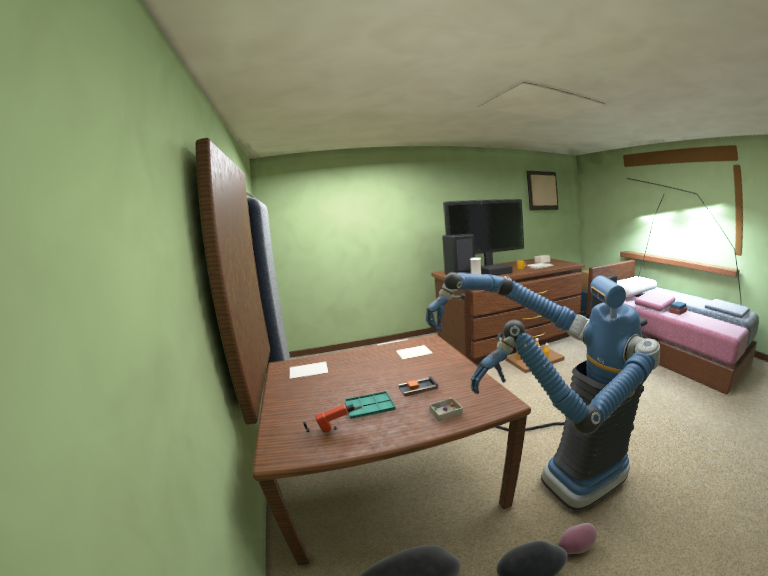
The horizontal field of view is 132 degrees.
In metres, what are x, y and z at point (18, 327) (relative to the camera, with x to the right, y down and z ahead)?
(-0.646, 0.070, 0.327)

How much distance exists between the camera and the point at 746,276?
232.5 centimetres

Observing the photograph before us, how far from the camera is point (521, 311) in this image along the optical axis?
361.0 centimetres

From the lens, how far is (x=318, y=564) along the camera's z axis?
1.363 m

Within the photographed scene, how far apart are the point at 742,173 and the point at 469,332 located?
4.116 m

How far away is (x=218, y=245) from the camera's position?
4.831 ft

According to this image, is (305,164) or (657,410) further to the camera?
(305,164)

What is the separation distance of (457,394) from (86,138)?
1899 millimetres

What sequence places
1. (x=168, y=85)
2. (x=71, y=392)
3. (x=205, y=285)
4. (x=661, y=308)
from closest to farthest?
(x=71, y=392), (x=168, y=85), (x=205, y=285), (x=661, y=308)

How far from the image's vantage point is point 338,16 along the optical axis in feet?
3.723

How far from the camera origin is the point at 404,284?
462.0cm

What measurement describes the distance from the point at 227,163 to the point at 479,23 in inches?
63.90

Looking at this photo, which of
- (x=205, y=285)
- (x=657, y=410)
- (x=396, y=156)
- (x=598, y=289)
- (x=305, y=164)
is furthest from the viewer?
(x=396, y=156)

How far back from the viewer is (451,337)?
3.919 m

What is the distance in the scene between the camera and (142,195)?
91.8 centimetres

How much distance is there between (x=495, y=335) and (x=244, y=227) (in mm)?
2850

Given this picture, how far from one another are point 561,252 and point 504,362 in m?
2.799

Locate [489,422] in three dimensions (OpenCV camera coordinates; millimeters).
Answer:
(495, 631, 1421)

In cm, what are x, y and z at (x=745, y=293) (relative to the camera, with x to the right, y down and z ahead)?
(447.9, 6.8, 235.6)

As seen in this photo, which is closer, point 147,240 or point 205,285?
point 147,240

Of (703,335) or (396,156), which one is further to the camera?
(396,156)

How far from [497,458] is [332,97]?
2939 mm

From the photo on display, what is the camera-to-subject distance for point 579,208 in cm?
522.0
